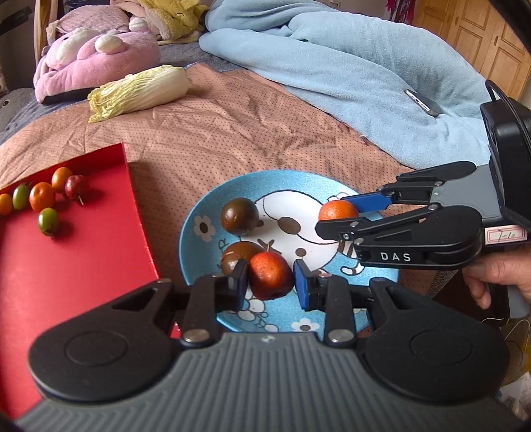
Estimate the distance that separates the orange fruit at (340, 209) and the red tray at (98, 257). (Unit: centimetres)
24 cm
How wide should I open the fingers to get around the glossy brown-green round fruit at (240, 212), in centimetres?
4 cm
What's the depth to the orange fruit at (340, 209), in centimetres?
22 cm
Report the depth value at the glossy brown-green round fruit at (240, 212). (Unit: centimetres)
23 cm
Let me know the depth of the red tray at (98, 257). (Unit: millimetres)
195 mm
